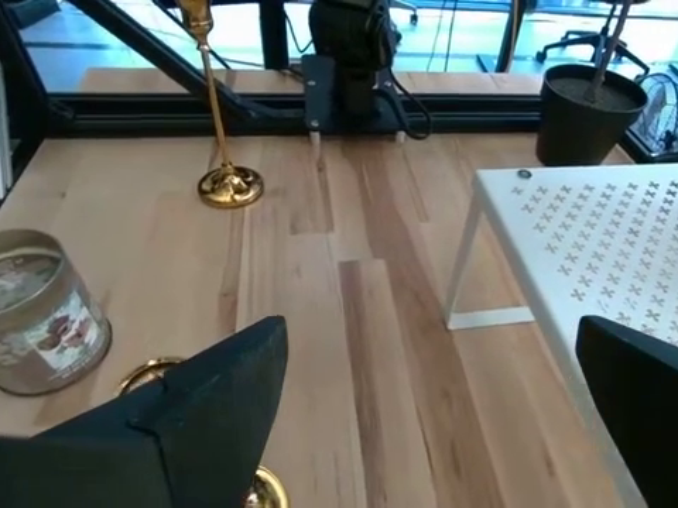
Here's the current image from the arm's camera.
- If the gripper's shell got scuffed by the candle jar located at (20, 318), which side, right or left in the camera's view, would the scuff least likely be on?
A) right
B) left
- A)
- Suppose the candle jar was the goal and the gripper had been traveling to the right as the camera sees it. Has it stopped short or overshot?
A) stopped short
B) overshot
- B)
